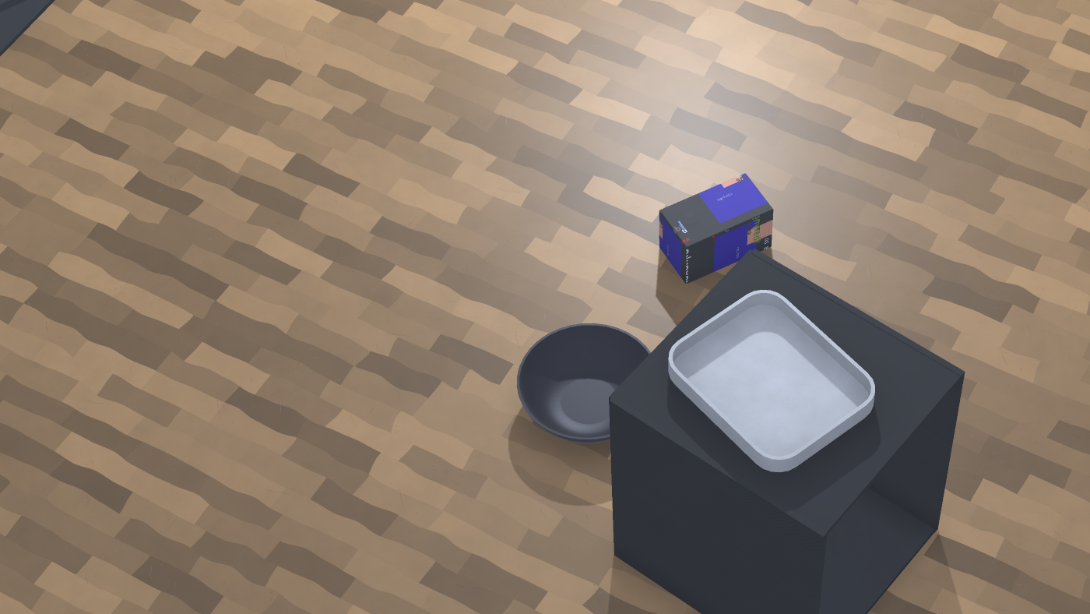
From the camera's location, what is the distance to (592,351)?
2.84 metres

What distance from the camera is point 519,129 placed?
10.128ft

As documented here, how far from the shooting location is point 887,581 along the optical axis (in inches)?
104.05

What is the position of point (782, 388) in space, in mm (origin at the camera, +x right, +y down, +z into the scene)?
(246, 84, 2439)

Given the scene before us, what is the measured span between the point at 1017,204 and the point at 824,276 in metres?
0.27

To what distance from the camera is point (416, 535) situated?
2713 millimetres

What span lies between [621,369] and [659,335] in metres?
0.07

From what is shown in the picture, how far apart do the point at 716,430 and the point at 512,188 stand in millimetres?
707

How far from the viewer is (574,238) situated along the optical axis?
9.749 ft

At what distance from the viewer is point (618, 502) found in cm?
258.7

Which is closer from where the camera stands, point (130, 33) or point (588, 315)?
point (588, 315)

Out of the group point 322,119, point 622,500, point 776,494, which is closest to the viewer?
point 776,494

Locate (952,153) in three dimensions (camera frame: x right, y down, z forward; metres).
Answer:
(0.526, -0.197, 3.031)

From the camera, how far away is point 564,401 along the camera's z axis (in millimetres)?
2815

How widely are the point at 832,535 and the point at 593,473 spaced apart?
0.29 metres

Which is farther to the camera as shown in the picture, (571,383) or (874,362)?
(571,383)

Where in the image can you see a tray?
(771, 380)

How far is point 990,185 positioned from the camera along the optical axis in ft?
9.83
